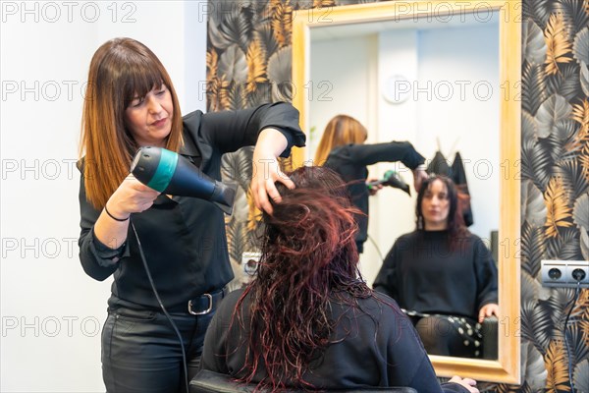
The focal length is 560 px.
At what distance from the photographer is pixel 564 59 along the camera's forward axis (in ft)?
7.05

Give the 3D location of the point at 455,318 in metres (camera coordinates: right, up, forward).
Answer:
(0.64, -0.49, 2.24)

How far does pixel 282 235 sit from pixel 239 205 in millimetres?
1472

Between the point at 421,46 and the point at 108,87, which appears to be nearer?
the point at 108,87

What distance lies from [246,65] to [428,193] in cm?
103

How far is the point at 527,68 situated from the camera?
2.18 metres

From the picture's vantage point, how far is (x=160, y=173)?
1.20 m

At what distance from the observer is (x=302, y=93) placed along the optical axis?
2461 millimetres

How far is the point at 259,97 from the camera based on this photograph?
2.60 meters

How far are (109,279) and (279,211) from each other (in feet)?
5.66

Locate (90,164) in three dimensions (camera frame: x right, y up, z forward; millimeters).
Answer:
(-563, 88, 1550)

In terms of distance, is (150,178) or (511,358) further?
(511,358)

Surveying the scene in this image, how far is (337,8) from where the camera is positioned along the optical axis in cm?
240

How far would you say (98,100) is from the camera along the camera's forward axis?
152cm

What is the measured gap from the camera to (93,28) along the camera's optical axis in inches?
103

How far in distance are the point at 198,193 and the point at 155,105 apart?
0.39 m

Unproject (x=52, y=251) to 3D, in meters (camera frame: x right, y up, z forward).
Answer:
(-1.03, -0.23, 2.40)

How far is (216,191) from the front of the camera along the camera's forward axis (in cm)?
130

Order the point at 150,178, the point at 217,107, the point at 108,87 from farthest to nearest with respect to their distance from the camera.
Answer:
the point at 217,107, the point at 108,87, the point at 150,178

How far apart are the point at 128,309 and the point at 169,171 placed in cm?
59

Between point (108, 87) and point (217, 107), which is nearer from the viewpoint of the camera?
point (108, 87)

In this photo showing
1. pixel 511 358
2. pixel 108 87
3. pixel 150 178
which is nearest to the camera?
pixel 150 178

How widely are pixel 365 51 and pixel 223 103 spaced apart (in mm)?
728
